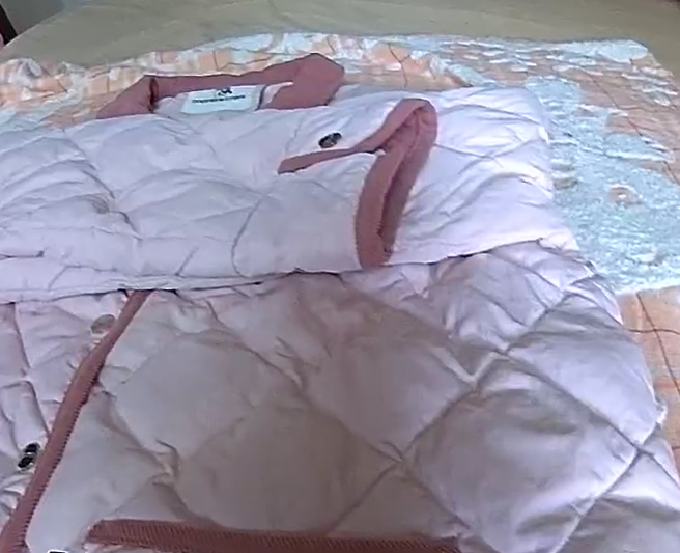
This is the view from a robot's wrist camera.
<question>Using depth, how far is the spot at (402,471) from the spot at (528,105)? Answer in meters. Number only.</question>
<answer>0.314</answer>
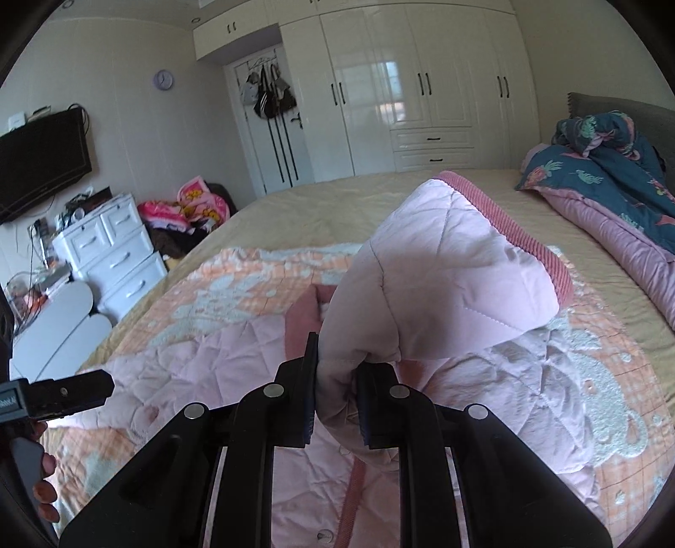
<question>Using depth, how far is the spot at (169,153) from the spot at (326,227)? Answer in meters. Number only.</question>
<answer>1.956</answer>
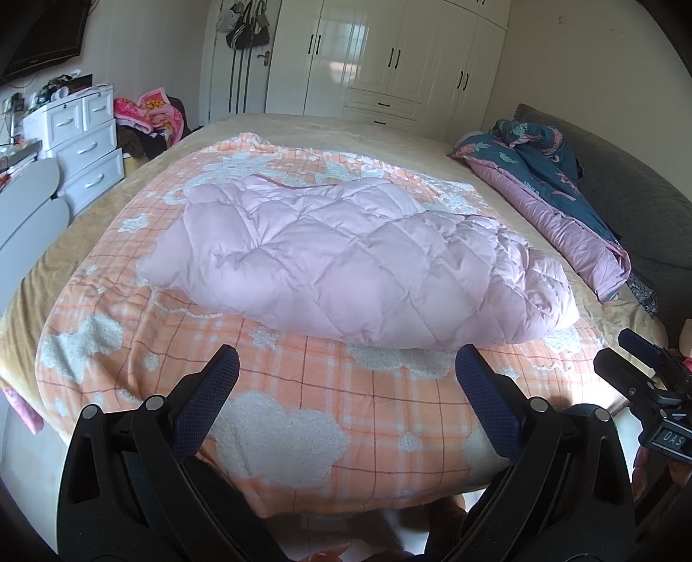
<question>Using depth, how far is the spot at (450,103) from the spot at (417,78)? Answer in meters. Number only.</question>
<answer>0.472</answer>
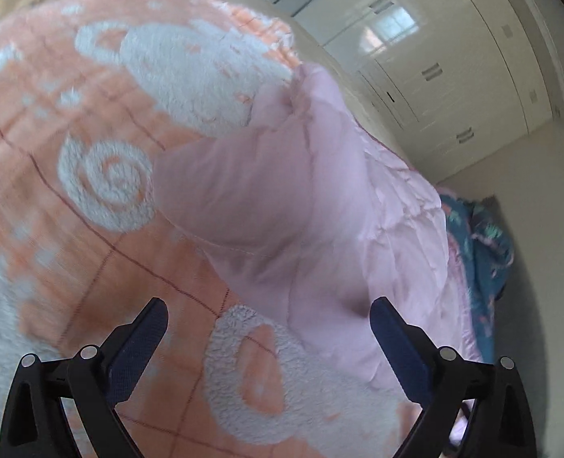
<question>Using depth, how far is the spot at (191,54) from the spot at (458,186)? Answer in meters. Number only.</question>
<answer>3.027</answer>
